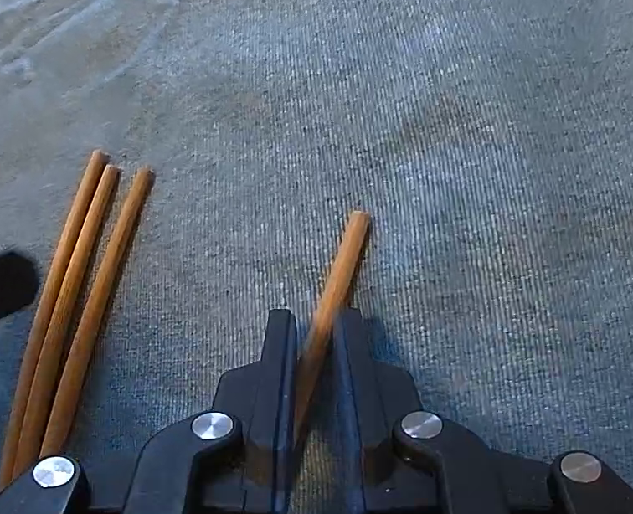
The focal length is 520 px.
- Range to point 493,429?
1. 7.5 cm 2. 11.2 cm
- 2
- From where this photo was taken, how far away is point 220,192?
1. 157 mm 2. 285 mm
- 1
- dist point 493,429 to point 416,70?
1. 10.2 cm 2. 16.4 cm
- 1
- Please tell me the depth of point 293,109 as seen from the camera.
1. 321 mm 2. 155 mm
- 2
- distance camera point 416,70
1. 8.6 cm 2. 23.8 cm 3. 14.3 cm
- 3
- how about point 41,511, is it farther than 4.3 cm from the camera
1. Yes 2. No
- 1
